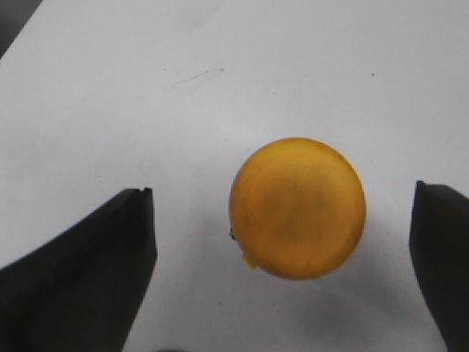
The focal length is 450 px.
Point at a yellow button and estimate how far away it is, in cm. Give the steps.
Position in the image: (296, 196)
Edge pixels: (297, 138), (297, 279)
Span in the image = 279 - 138 = 141 px
True span ≈ 3.8 cm
Depth = focal length · true span / span in the image = 450 · 3.8 / 141 = 12.1 cm
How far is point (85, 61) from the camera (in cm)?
21.1
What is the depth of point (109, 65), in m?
0.211
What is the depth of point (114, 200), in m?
0.104
